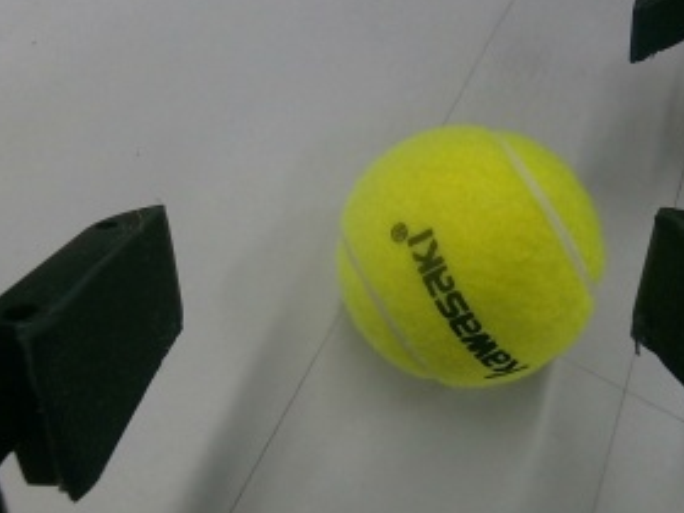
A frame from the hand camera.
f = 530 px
Q: Can I get the width of the ball (cm)? A rough figure will do. Format: JSON
A: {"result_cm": 6}
Q: The ball — depth (cm)? A rough figure will do. Format: JSON
A: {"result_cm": 11}
